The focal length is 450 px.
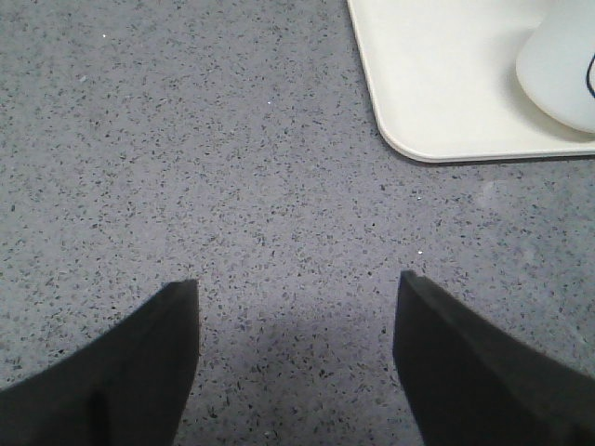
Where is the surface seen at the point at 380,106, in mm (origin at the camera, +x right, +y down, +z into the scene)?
(58, -67, 321)

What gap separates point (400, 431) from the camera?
222 mm

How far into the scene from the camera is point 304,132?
30.6 centimetres

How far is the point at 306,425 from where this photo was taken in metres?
0.220

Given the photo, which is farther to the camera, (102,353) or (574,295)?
(574,295)

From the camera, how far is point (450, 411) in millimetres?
88

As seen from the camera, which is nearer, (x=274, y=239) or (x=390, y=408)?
(x=390, y=408)

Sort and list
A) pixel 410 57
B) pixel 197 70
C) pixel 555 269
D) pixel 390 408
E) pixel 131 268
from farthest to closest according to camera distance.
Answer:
pixel 410 57 > pixel 197 70 > pixel 555 269 > pixel 131 268 > pixel 390 408

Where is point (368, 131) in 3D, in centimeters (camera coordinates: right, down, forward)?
(4.8, -4.8, 31.1)

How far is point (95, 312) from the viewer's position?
0.237m

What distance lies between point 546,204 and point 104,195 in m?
0.274

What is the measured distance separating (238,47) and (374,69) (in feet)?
0.335

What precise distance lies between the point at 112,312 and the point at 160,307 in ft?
0.521

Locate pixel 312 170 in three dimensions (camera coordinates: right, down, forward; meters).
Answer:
(0.009, -0.020, 0.292)

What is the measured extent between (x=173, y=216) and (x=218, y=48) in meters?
0.142

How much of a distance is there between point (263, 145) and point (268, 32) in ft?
0.350

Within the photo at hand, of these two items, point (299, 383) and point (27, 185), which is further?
point (27, 185)

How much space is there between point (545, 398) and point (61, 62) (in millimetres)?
344

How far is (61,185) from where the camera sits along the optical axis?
10.68 inches

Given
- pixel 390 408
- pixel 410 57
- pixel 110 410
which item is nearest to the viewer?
pixel 110 410

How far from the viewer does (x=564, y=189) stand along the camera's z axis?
0.989 feet

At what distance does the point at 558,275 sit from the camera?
0.270m

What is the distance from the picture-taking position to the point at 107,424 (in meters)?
0.071
